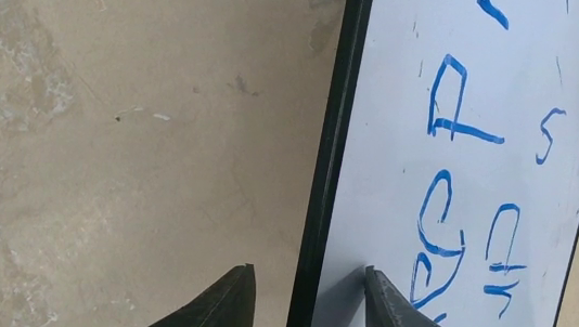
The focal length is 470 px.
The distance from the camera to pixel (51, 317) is 292 mm.
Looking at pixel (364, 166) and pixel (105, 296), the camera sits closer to pixel (364, 166).
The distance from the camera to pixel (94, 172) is 293 mm.
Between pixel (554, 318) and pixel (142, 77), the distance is 325 mm.
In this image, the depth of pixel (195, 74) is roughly 301 mm.
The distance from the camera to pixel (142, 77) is 296 mm.
